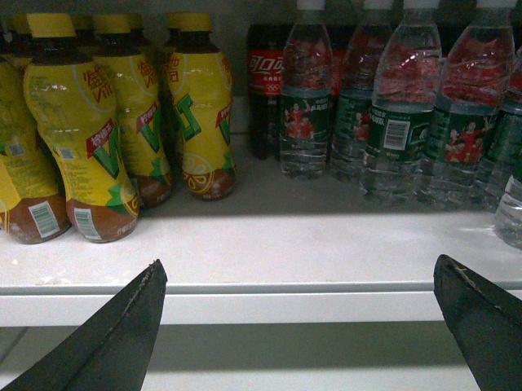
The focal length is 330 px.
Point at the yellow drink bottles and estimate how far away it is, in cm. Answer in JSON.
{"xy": [81, 146], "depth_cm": 27.4}
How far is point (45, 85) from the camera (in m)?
0.247
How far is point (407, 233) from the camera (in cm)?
35.1
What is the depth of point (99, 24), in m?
0.303
